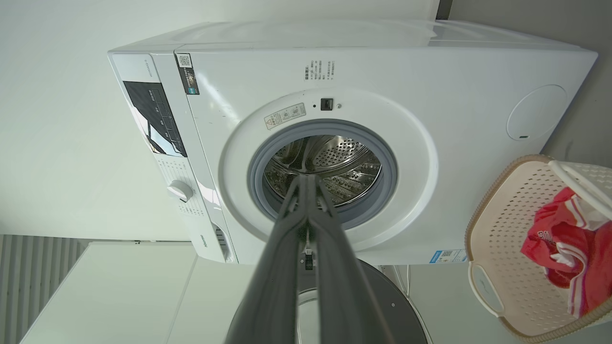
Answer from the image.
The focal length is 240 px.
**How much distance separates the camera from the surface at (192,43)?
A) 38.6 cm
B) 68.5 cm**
A

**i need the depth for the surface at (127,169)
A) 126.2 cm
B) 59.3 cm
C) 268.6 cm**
A

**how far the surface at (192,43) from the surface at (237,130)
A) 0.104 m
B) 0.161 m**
B

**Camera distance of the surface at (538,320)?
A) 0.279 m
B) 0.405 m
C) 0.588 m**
B

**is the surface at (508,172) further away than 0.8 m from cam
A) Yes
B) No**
B

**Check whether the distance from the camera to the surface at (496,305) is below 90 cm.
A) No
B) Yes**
B

